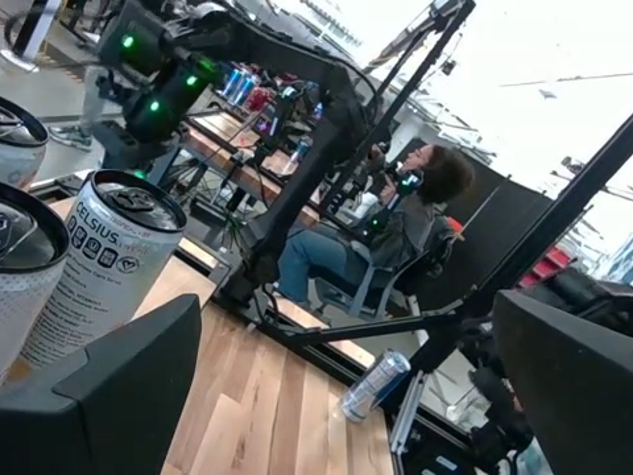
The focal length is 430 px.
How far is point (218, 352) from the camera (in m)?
0.68
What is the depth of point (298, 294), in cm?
239.7
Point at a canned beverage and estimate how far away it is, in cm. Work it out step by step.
Pixel: (389, 368)
Edges: (345, 415), (402, 355)
Span in the image = sqrt((402 - 345)^2 + (415 - 355)^2) = 83 px
Real span: about 14.7 cm
Depth = focal length * real span / span in the image = 430 * 14.7 / 83 = 76.2 cm
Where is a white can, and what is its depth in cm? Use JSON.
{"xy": [125, 222], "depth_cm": 20.4}
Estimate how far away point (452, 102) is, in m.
5.09
